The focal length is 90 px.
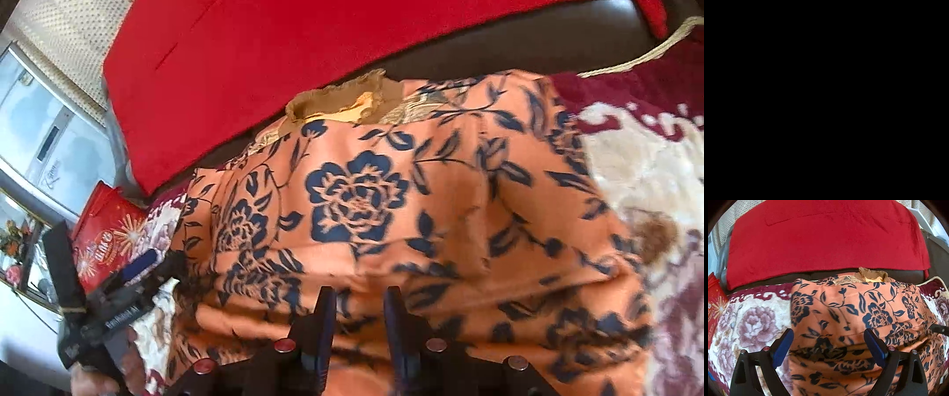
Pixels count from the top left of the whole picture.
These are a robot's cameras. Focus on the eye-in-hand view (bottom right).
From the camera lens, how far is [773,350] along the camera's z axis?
64mm

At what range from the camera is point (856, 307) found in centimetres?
17.1

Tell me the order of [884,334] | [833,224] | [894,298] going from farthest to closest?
[833,224] → [894,298] → [884,334]

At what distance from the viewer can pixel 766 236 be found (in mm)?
250

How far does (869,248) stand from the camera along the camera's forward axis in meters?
0.27

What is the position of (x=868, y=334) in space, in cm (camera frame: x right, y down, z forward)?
(4.6, 3.6, 9.7)

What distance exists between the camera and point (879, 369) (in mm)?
99

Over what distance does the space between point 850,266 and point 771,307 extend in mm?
281

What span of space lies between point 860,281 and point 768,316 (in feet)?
0.89

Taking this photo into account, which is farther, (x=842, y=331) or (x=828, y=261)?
(x=828, y=261)

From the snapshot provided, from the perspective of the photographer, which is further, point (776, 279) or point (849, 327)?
point (776, 279)

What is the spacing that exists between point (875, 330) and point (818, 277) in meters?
0.26

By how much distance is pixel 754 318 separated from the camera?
0.19 m

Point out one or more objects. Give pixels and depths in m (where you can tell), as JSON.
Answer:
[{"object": "tan collar", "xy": [872, 274], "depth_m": 0.294}, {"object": "red cloth", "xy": [825, 237], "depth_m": 0.264}, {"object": "floral blanket", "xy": [753, 320], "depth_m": 0.185}, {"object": "red printed box", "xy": [715, 305]}]

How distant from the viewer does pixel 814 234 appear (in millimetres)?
260

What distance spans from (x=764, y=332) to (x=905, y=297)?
0.37 m

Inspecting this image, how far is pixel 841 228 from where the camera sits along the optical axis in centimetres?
25.1

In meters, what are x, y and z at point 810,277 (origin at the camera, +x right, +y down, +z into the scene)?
(-0.069, -0.094, 0.329)
